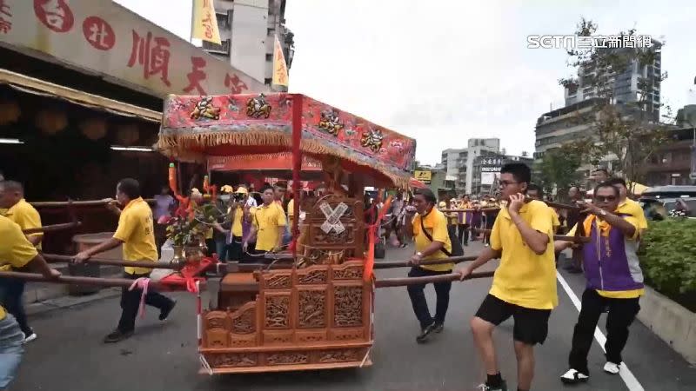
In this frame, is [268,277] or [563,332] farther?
[563,332]

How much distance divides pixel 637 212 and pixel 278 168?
459 centimetres

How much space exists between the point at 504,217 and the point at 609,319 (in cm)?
158

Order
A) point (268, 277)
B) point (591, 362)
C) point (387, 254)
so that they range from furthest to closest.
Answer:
point (387, 254) > point (591, 362) > point (268, 277)

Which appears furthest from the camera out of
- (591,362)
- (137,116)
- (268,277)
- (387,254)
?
(387,254)

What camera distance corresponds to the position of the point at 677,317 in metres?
5.32

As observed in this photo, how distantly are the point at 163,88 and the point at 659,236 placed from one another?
31.3 ft

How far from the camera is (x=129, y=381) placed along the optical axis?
4.30 meters

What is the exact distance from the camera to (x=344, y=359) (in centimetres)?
431

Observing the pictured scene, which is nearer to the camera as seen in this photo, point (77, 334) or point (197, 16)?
point (77, 334)

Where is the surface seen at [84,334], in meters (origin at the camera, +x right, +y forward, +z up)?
(-2.98, 5.65, -1.58)

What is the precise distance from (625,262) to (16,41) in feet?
27.0

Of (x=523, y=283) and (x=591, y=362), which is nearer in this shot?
(x=523, y=283)

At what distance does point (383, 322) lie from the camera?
6.46 m

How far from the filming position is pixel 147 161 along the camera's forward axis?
12.7 m

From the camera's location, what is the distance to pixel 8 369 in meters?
3.17

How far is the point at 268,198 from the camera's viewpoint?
8.41 meters

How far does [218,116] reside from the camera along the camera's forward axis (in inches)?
172

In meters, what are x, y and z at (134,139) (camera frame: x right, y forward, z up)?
(-4.14, 9.66, 1.09)

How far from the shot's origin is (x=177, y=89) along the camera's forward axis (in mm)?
11281

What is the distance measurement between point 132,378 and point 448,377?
9.19 feet

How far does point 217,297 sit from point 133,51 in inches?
272

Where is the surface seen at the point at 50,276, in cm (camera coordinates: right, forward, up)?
(-213, 359, -58)
